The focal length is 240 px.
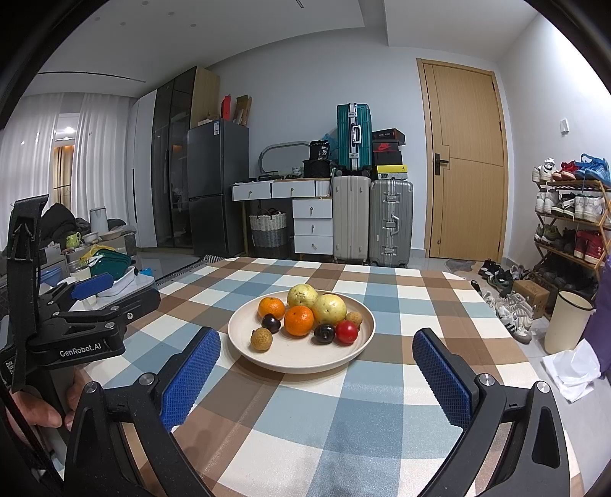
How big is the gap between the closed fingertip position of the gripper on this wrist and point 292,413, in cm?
12.6

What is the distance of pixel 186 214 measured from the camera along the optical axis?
259.3 centimetres

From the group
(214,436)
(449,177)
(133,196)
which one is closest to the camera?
(214,436)

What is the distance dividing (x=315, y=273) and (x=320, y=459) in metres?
0.46

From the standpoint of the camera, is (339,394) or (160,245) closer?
(339,394)

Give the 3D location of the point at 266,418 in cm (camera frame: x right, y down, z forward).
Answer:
(-4.7, 14.5, 18.4)

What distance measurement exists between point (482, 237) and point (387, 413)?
262.2 cm

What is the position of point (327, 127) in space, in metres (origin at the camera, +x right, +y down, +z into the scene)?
(0.113, -1.459, 2.203)

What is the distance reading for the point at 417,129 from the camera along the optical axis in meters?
1.98

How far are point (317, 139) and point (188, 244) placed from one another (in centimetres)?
203.7

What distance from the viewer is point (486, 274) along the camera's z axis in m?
1.66

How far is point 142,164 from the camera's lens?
8.133ft

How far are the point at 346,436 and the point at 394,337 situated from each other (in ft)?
0.58

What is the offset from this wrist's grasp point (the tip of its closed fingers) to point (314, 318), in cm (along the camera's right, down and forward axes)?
(-0.5, 4.0, 19.7)

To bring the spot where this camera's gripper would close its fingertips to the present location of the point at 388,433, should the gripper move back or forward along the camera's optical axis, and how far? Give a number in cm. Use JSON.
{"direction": "forward", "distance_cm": 3.4}

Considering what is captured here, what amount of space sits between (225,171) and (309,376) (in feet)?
7.69

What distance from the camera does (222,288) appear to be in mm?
486

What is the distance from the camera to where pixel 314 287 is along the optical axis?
0.50 meters

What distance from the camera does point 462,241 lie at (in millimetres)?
2174

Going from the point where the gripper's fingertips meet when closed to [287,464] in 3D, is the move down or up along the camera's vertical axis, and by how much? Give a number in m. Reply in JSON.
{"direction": "down", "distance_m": 0.123}

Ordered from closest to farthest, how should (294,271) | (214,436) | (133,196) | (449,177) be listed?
1. (214,436)
2. (294,271)
3. (449,177)
4. (133,196)

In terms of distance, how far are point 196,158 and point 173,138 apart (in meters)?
0.79

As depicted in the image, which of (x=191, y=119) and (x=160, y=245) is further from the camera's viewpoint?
(x=160, y=245)

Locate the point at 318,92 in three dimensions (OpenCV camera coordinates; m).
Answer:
(0.020, -1.930, 2.113)

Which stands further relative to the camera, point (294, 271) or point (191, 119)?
point (191, 119)

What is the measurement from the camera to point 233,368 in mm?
249

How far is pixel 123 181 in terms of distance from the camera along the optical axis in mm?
2491
